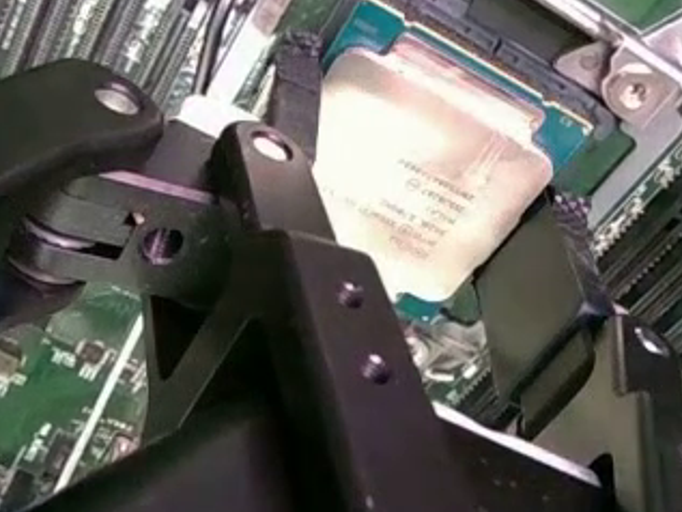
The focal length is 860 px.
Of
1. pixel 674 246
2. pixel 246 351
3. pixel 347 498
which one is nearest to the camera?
pixel 347 498

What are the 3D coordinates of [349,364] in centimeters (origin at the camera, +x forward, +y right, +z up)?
(7.7, 0.1, -1.0)

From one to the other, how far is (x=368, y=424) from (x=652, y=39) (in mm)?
98

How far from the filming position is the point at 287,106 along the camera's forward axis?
0.409 ft

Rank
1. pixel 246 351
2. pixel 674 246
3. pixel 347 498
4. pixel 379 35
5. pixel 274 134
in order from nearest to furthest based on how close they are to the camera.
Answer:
pixel 347 498
pixel 246 351
pixel 274 134
pixel 379 35
pixel 674 246

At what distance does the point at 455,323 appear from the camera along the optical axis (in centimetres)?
17.6

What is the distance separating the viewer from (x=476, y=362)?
0.18m

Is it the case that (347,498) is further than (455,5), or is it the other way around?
(455,5)

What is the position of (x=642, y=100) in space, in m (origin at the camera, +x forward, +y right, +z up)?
(0.141, 0.050, 0.026)

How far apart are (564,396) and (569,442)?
13mm

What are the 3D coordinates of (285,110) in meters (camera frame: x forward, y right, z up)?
(0.124, -0.008, 0.021)

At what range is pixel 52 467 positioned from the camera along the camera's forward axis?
0.712 ft

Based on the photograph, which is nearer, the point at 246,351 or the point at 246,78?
the point at 246,351

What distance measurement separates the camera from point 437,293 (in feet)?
0.53

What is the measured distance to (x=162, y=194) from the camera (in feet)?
0.33

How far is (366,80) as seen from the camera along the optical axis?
13.6 centimetres

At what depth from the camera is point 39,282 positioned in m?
0.10

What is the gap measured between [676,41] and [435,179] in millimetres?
46

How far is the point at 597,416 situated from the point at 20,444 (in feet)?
0.51

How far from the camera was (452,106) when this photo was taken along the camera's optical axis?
5.43 inches

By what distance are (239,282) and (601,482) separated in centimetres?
4.5

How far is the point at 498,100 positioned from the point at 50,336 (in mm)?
112

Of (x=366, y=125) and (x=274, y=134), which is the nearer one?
(x=274, y=134)
